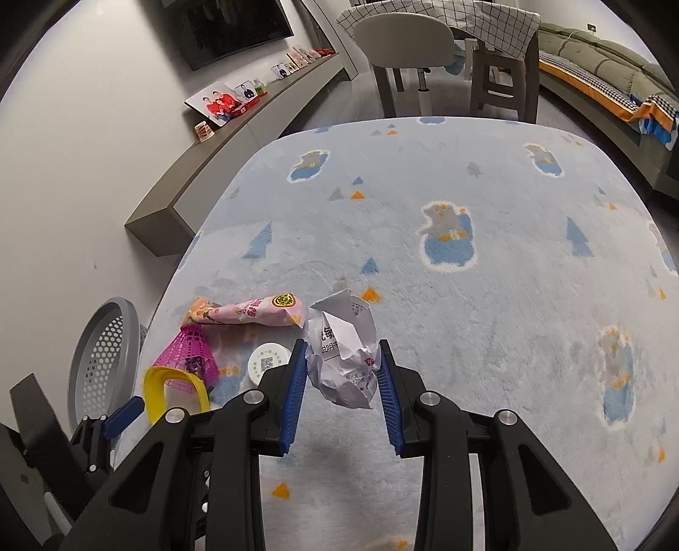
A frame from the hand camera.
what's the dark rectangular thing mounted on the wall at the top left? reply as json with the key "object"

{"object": "tv"}

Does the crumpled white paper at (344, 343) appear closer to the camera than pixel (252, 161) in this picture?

yes

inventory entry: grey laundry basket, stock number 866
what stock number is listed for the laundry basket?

the laundry basket's stock number is 866.

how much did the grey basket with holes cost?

can't tell from a photo

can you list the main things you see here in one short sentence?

there's a gripper holding crumpled paper, a pink wrapper, a purple mesh thing with a yellow ring, a round white lid, a grey basket, a patterned mat, a chair, a stool, a table, a sofa, a tv and a long cabinet with photos on it.

